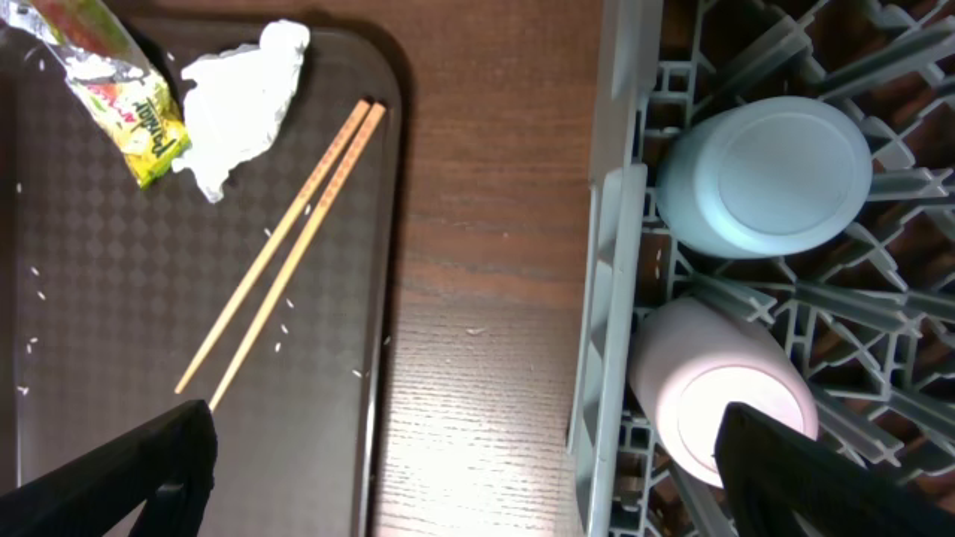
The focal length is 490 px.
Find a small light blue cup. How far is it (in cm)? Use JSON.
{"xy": [769, 172], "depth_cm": 17.1}
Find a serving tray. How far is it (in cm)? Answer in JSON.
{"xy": [105, 284], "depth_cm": 34.1}
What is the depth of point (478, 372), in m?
0.307
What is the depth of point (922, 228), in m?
0.255
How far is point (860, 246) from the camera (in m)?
0.246
